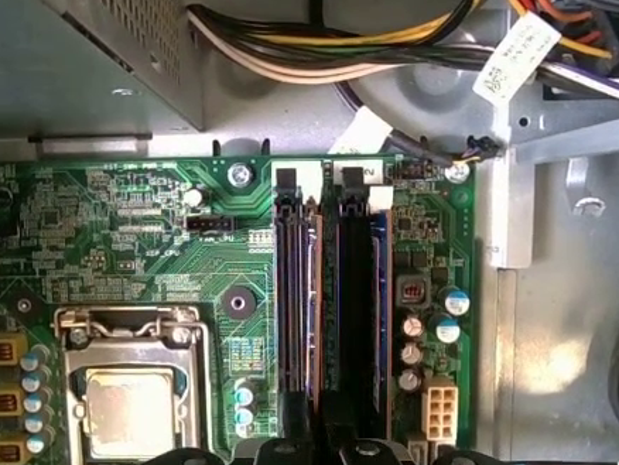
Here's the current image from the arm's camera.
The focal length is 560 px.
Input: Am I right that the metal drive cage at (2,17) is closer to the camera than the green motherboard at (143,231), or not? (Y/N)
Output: Y
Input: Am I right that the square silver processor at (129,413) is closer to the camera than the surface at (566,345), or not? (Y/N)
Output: Y
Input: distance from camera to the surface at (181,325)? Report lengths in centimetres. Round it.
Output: 19 cm
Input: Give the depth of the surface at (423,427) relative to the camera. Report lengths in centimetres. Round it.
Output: 19 cm
